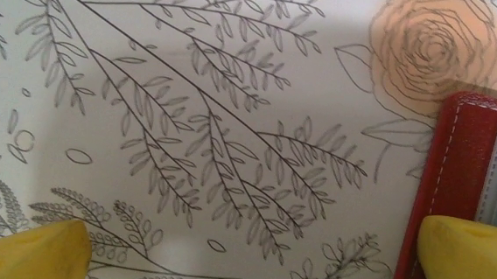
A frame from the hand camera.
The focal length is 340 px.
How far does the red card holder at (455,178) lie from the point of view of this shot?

The estimated depth of the red card holder at (455,178) from the camera is 9.5 cm.

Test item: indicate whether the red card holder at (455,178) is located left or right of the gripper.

With the gripper as reference, the red card holder at (455,178) sits to the right.

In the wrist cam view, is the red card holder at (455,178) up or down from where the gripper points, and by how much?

The up/down move of the end effector in its own frame that lines it up with the red card holder at (455,178) is 1.3 cm up.

